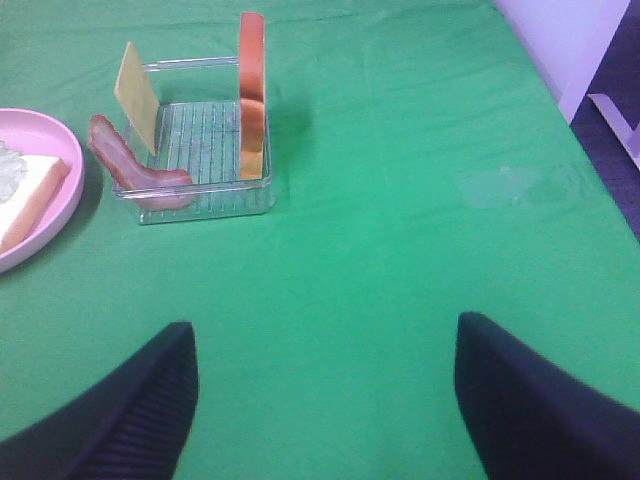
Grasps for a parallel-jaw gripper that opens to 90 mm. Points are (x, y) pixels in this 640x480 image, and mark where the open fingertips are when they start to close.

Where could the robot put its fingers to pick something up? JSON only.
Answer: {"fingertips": [[194, 222], [197, 163]]}

